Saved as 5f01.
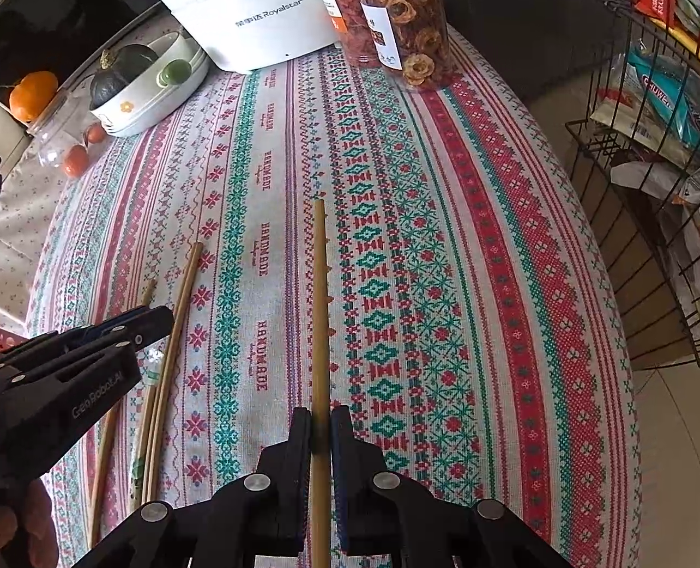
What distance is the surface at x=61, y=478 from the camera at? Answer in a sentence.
Seen from the camera, the surface at x=61, y=478 lies at a depth of 182 mm.
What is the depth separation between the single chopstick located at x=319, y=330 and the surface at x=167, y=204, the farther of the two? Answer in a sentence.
The surface at x=167, y=204 is farther from the camera than the single chopstick located at x=319, y=330 by 124 mm.
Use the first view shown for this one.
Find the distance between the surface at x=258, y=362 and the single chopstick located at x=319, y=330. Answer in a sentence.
The direct distance between the surface at x=258, y=362 and the single chopstick located at x=319, y=330 works out to 61 mm.
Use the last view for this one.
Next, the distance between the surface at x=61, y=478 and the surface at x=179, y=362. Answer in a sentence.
Taking depth into account, the surface at x=61, y=478 and the surface at x=179, y=362 are 196 mm apart.
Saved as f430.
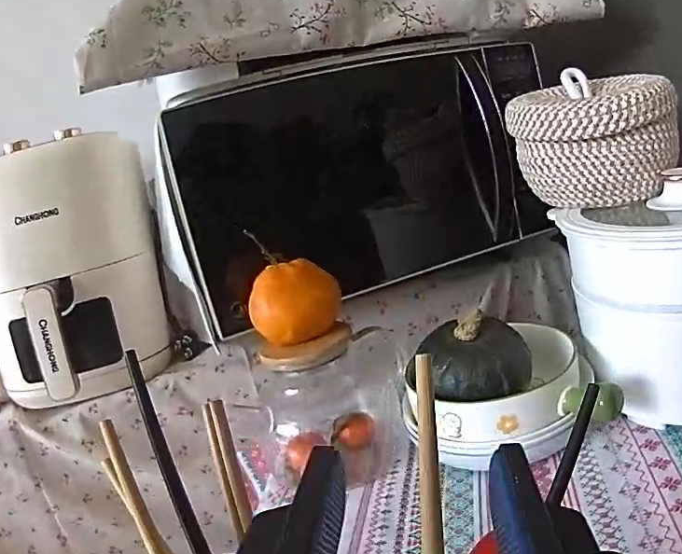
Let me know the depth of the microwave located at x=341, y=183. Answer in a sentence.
The microwave located at x=341, y=183 lies at roughly 601 mm from the camera.
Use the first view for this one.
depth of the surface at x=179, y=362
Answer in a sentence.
The scene depth at the surface at x=179, y=362 is 195 mm.
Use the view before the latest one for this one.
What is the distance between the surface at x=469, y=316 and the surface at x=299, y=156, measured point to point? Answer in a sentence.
From the surface at x=469, y=316 to the surface at x=299, y=156 it is 167 mm.
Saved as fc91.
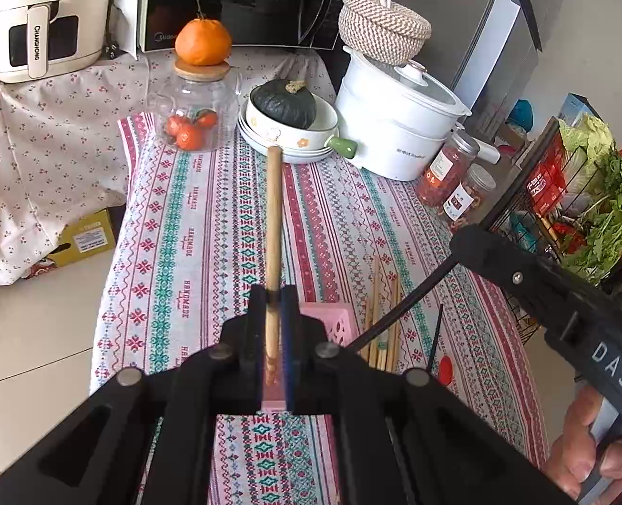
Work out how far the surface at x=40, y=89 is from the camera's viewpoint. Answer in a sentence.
In camera coordinates, the surface at x=40, y=89 has a depth of 261 mm.
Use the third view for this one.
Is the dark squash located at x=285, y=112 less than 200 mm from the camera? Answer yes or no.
No.
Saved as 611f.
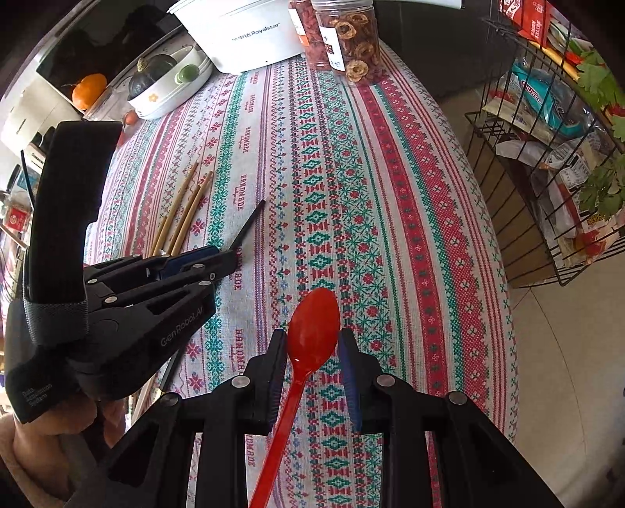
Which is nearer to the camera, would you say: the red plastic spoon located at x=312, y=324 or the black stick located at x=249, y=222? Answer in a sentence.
The red plastic spoon located at x=312, y=324 and the black stick located at x=249, y=222 differ in depth, and the closer of them is the red plastic spoon.
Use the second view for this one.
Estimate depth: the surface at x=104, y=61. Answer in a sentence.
The depth of the surface at x=104, y=61 is 452 mm.
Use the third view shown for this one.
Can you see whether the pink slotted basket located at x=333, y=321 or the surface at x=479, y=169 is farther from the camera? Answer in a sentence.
Checking the pink slotted basket located at x=333, y=321 against the surface at x=479, y=169, the farther from the camera turns out to be the surface at x=479, y=169.
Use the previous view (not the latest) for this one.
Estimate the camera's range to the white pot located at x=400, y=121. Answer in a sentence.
Measured from the camera, the white pot located at x=400, y=121 is 409 mm away.
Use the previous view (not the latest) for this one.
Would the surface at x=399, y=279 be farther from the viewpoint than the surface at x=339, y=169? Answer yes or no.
No.
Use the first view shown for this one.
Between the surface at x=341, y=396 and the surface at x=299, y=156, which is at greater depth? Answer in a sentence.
Of the surface at x=341, y=396 and the surface at x=299, y=156, the more remote from the camera is the surface at x=299, y=156.
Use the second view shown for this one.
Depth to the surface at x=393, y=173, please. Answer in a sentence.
The surface at x=393, y=173 is at a depth of 620 mm.
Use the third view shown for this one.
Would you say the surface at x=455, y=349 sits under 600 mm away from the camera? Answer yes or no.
Yes.
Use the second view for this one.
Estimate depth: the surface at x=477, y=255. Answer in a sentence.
The scene depth at the surface at x=477, y=255 is 703 mm.
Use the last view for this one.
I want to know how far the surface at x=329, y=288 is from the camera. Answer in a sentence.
Seen from the camera, the surface at x=329, y=288 lies at a depth of 163 mm.
